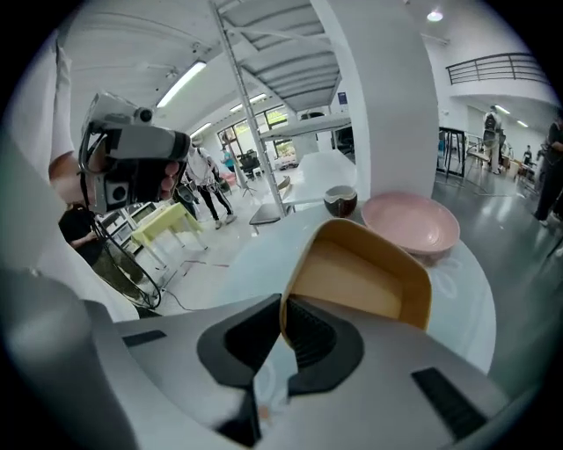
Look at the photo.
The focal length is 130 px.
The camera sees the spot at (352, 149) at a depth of 303.2 centimeters.
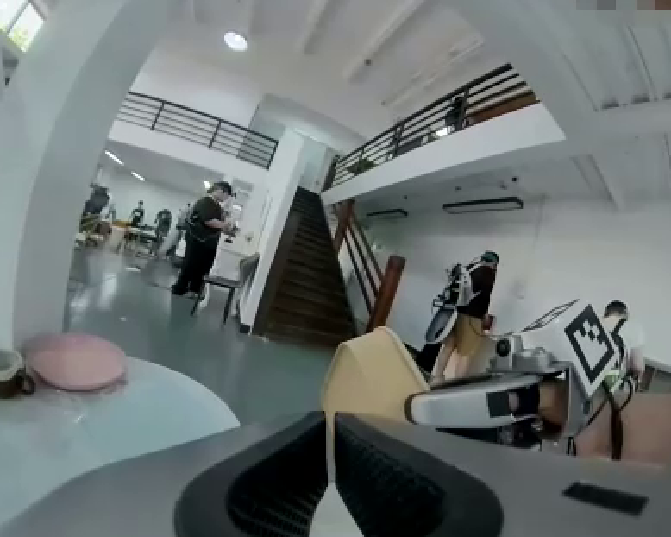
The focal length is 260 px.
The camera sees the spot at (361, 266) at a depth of 392.7 centimeters.
